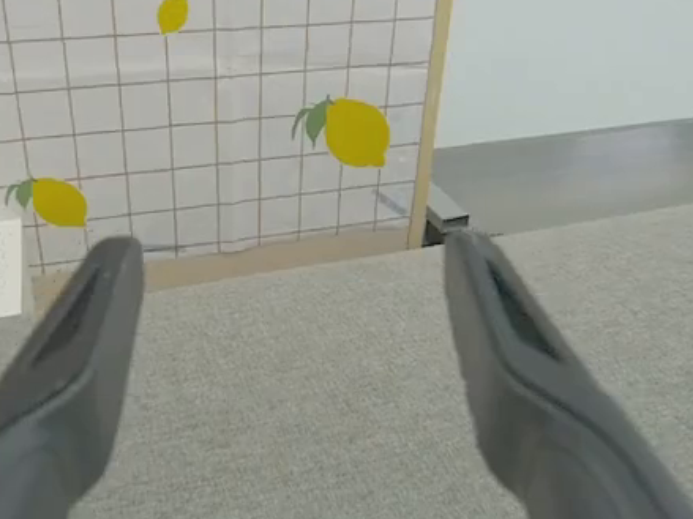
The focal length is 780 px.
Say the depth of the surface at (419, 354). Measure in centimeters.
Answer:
Around 30.3 cm.
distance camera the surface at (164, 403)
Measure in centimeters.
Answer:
Around 27.0 cm.
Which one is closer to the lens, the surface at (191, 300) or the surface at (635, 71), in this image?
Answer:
The surface at (191, 300).
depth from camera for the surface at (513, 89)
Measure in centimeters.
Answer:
Around 115.2 cm.
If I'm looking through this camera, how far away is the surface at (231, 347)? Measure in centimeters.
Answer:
Around 30.1 cm.
